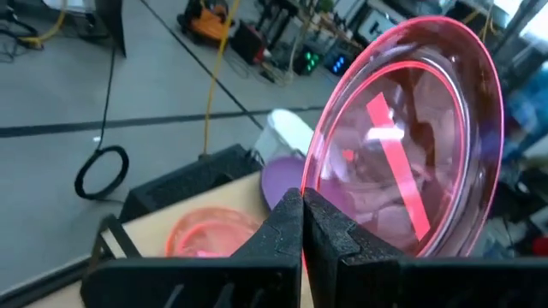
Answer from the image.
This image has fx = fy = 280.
The distance of the surface at 220,212 from the surface at 144,36 is about 299 centimetres.
From the viewpoint of this photo, the surface at 462,156 is 17 centimetres away.
Looking through the camera, the surface at 143,114 is about 193 centimetres away.
Looking through the camera, the surface at 144,36 is about 277 centimetres away.
